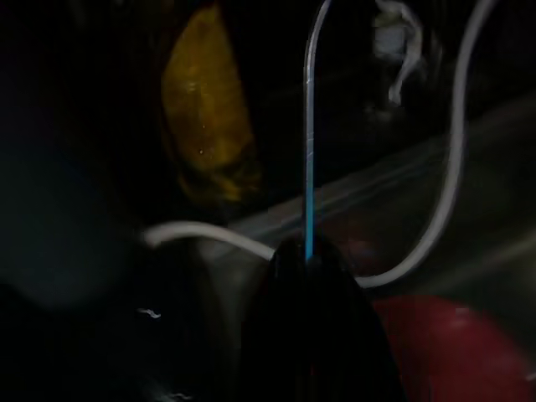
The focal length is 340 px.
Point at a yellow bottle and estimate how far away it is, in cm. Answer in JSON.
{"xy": [205, 126], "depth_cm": 30.2}
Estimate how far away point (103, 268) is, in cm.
25.1
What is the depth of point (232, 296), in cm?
28.0
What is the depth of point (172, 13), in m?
0.243
